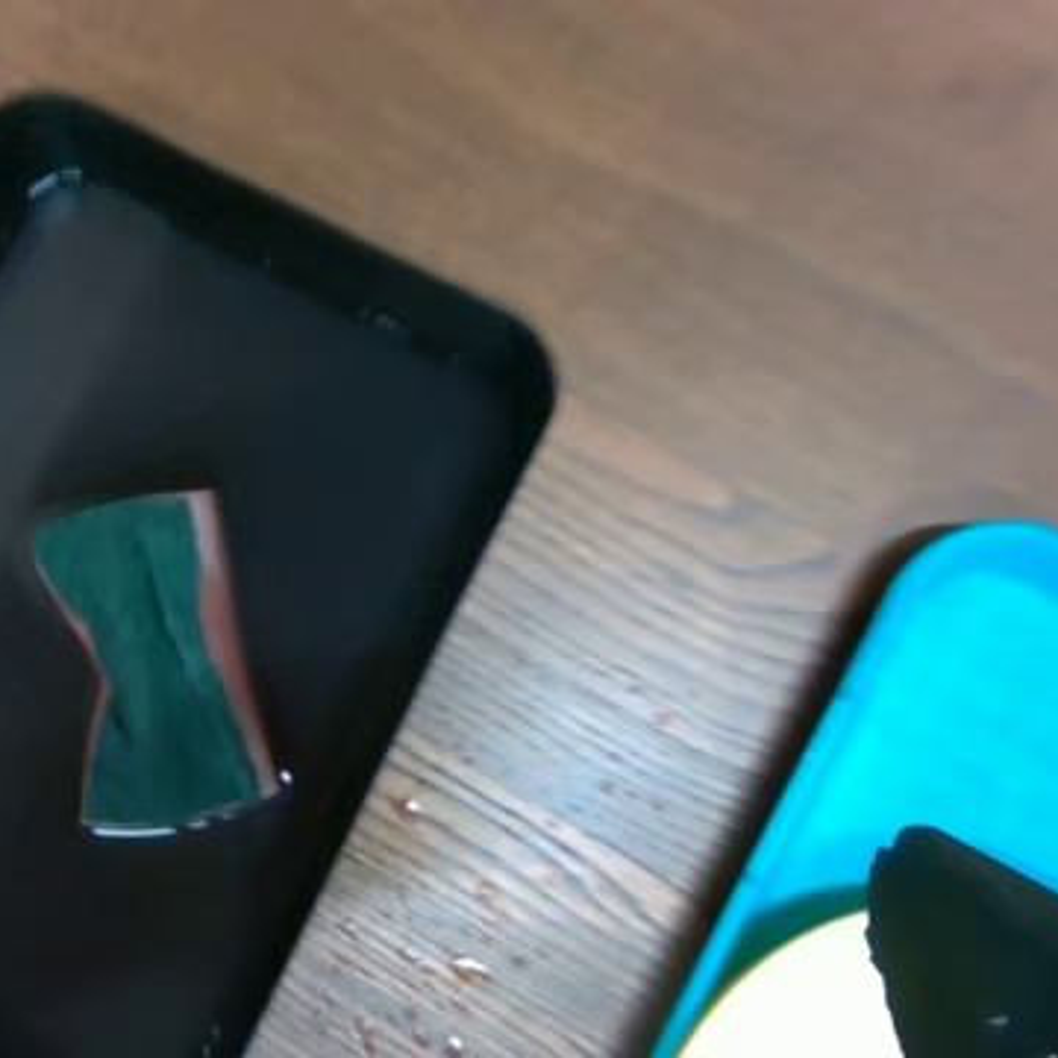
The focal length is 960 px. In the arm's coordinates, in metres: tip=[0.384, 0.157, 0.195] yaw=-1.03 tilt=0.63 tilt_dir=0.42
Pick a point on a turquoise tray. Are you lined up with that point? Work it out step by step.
Turquoise tray: pixel (1047, 706)
Spot straight below the gripper: (349, 749)
Gap right in the image ≈ 0.230 m
Gap up in the image ≈ 0.014 m
Image right, in the arm's axes = (cos(yaw), sin(yaw)) = (cos(-1.03), sin(-1.03)) = (0.515, -0.857)
Image up, in the arm's axes = (-sin(yaw), cos(yaw)) = (0.857, 0.515)
Move = gap right · image right + gap up · image up = 0.230 · (0.515, -0.857) + 0.014 · (0.857, 0.515) = (0.130, -0.190) m
Goal = tip + move = (0.384, 0.157) + (0.130, -0.190) = (0.514, -0.033) m
Distance to move = √(0.130² + (-0.190)²) = 0.230 m
Lined up (within 0.02 m)? 0.230 ≥ 0.02, so no
